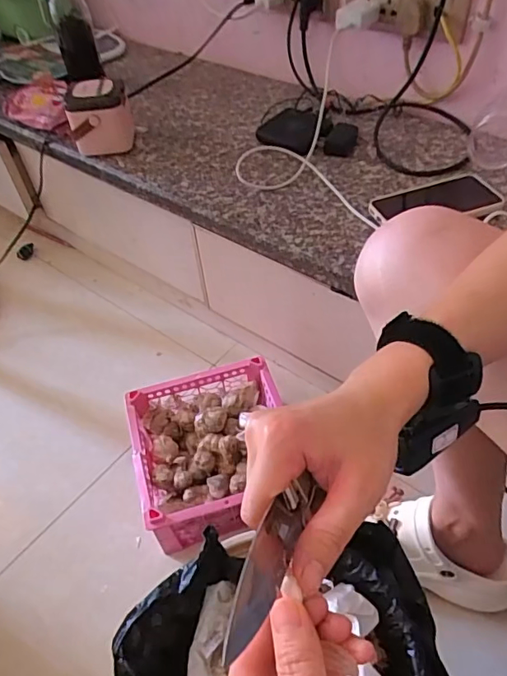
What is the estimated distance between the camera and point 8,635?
0.645 meters

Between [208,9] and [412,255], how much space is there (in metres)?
0.836

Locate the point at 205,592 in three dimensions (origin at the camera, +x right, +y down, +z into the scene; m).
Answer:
(-0.045, 0.238, 0.461)

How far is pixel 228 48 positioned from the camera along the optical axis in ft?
3.381

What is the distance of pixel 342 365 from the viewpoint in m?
0.753

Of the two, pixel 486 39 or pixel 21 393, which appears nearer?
pixel 486 39

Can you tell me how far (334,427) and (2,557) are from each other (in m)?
0.679

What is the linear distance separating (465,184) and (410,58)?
0.267m

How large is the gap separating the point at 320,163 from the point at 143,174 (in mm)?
275

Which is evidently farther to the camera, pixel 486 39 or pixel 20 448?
pixel 20 448

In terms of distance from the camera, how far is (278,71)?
112.6 cm

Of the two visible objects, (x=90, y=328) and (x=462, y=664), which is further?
(x=90, y=328)

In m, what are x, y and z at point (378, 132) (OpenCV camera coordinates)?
(0.206, -0.340, 0.847)

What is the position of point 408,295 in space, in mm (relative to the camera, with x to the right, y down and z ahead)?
(114, -31, 372)

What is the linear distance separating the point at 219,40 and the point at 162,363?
2.070 ft

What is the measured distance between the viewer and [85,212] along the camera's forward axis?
997 millimetres

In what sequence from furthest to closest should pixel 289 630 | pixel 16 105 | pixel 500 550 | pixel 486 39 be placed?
1. pixel 16 105
2. pixel 486 39
3. pixel 500 550
4. pixel 289 630

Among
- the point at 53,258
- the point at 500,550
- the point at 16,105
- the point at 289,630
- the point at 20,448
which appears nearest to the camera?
the point at 289,630

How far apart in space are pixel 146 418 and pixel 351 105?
0.630 m

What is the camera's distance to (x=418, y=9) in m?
0.784

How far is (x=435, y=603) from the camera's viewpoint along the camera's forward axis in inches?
24.75

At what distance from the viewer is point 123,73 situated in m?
1.127

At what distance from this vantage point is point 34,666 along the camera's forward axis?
61.3 cm
